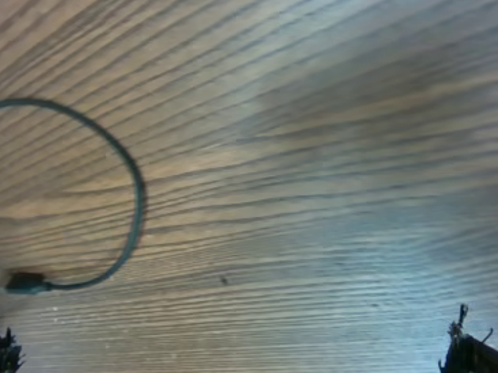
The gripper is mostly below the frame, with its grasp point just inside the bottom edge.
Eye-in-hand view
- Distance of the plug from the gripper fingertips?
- ~0.273 m.
